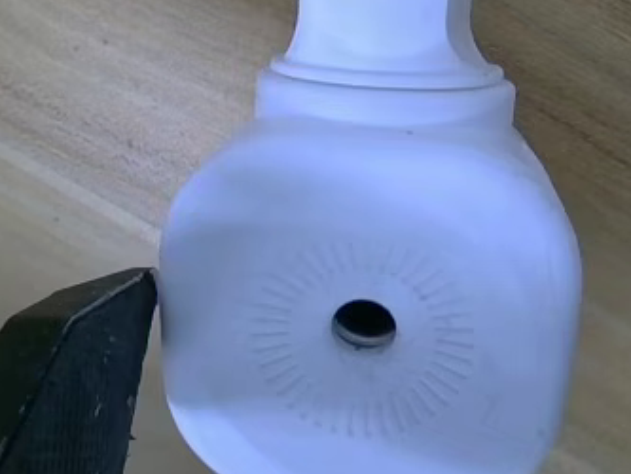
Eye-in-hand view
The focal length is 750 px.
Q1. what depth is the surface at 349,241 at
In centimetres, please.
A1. 8.6 cm

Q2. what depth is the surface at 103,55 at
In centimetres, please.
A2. 12.9 cm

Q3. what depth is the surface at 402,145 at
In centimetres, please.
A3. 8.3 cm

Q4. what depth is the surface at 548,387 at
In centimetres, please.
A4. 8.8 cm

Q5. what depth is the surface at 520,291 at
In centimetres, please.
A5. 8.4 cm

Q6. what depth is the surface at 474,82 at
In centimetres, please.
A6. 8.7 cm

